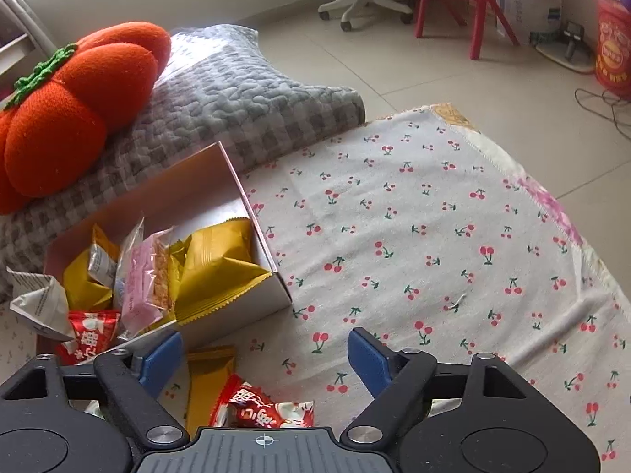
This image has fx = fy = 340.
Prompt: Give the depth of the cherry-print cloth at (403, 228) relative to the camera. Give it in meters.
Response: 0.274 meters

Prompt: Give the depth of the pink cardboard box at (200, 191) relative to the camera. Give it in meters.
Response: 0.383 meters

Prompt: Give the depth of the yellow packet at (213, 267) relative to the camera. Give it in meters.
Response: 0.236 meters

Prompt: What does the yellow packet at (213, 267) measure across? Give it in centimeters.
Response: 7.1 centimeters

